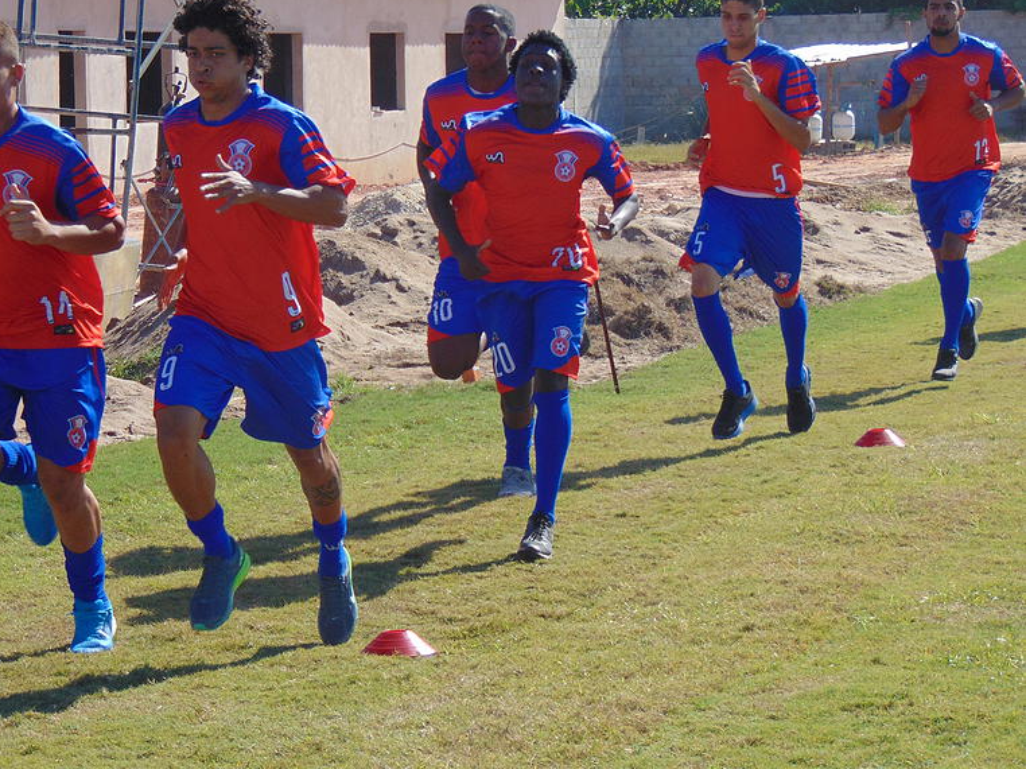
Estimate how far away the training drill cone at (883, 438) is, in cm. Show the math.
Opposite edges: (855, 443), (905, 442)
True size ≈ 19.4 cm
Size in pixels = sqrt((905 - 855)^2 + (443 - 442)^2) = 50 px
Focal length ≈ 4070 px
Distance from the camera = focal length * true size / size in pixels = 4070 * 19.4 / 50 = 1579.2 cm
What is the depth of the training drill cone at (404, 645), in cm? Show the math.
Opposite edges: (363, 647), (437, 652)
True size ≈ 19.3 cm
Size in pixels = sqrt((437 - 363)^2 + (652 - 647)^2) = 74 px
Distance from the camera = focal length * true size / size in pixels = 4070 * 19.3 / 74 = 1061.5 cm
